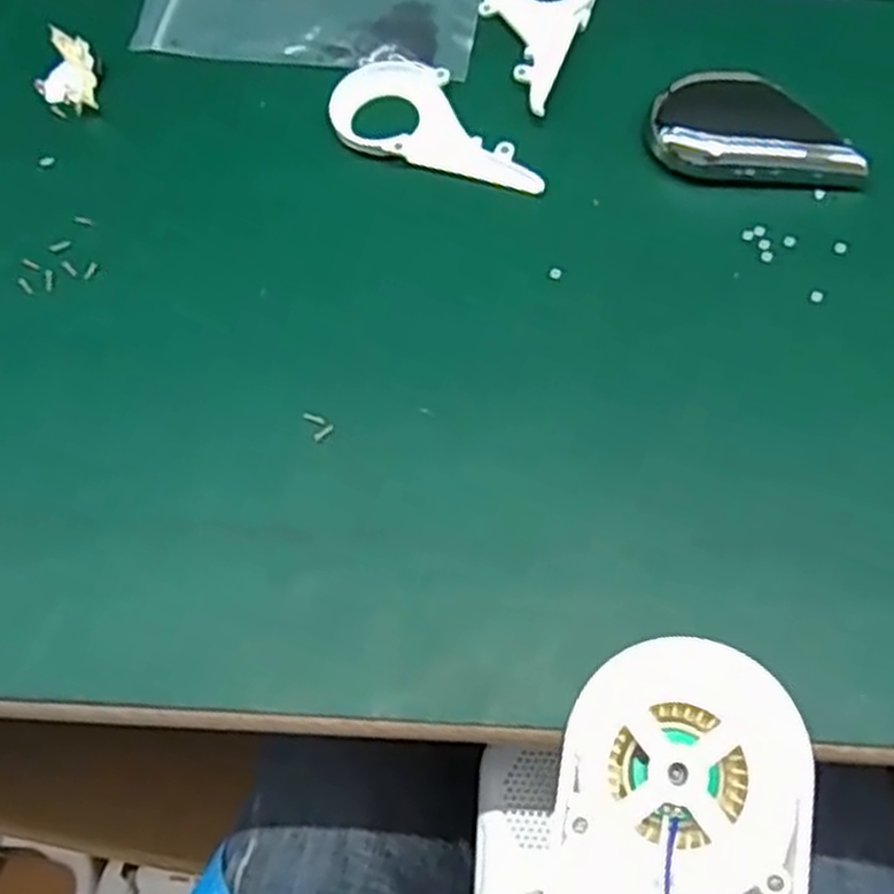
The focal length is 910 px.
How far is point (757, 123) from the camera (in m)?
0.345
